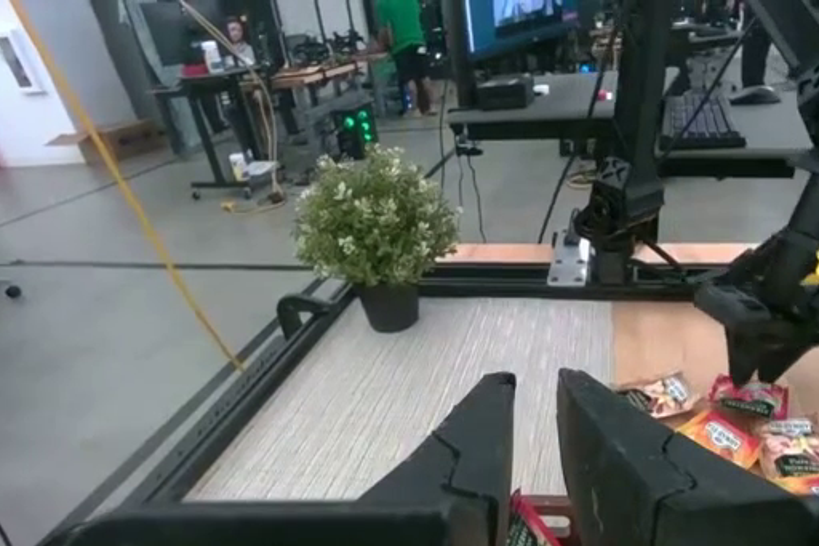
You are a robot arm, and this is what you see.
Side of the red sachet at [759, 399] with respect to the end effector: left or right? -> right
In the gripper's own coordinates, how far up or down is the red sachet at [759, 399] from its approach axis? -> down by 0.197 meters
